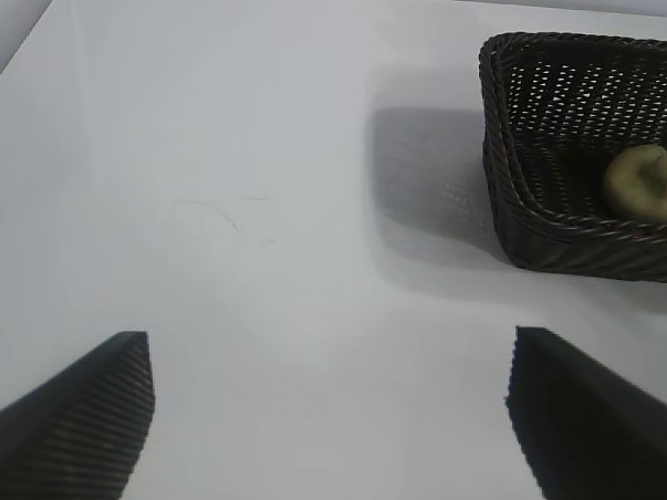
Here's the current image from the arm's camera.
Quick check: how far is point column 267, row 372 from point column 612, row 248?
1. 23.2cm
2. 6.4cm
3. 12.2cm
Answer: 1. 23.2cm
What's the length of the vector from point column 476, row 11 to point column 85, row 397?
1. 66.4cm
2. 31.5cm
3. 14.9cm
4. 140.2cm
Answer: 1. 66.4cm
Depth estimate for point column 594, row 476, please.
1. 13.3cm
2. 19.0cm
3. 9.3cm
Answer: 3. 9.3cm
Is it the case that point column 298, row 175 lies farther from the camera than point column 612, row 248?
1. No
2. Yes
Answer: 2. Yes
